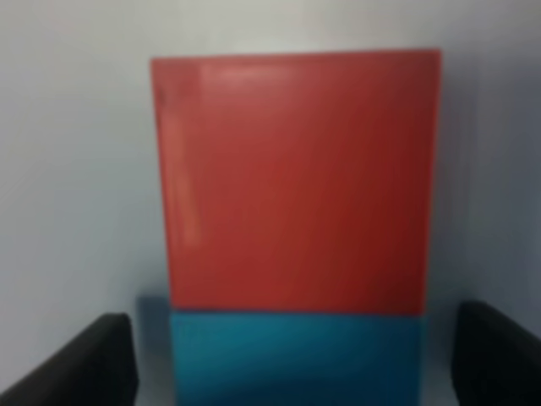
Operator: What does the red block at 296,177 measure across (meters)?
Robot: 0.045 meters
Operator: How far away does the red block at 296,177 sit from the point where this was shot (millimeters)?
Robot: 86 millimeters
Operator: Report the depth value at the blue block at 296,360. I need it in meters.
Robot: 0.096 meters
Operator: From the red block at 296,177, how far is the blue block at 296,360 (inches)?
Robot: 1.4 inches
